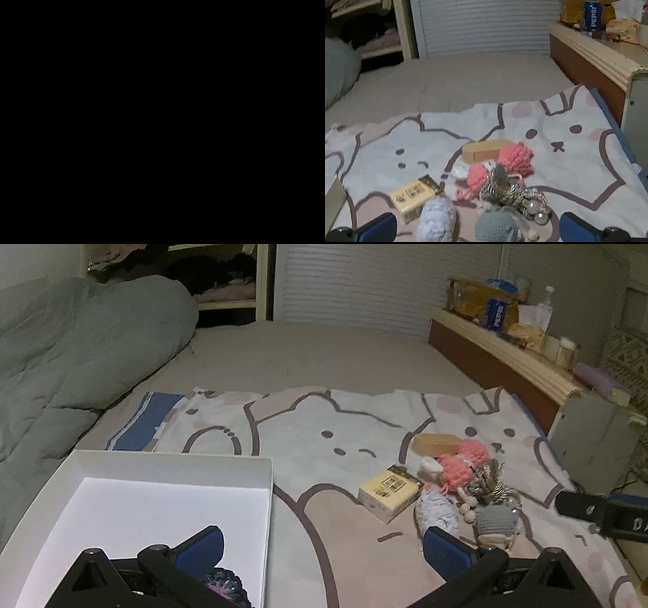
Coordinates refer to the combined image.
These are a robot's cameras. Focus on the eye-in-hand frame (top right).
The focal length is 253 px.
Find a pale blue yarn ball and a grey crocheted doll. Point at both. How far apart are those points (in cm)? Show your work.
Pale blue yarn ball: at (438, 229), depth ≈ 28.8 cm
Grey crocheted doll: at (498, 230), depth ≈ 27.0 cm
Offset in the image plane ≈ 7.0 cm
Depth offset = 28.8 − 27.0 = 1.8 cm
Total distance = √(offset in the image plane² + depth offset²) = √(7.0² + 1.8²) = 7.2 cm
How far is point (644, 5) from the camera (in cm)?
55.4
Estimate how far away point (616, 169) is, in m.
0.344
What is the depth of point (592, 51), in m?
0.495
